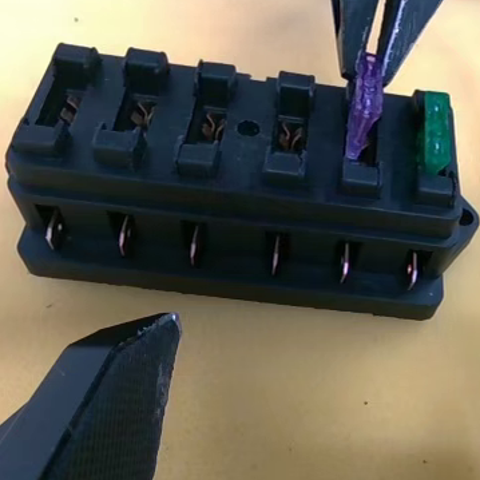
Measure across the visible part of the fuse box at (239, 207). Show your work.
Real size ≈ 5.0 cm
Opposite edges: (229, 298), (255, 80)
Apparent size = √((255 - 229)² + (298 - 80)²) = 220 px
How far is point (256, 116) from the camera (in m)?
0.117
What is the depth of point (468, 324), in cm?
12.7
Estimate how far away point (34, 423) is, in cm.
6.2
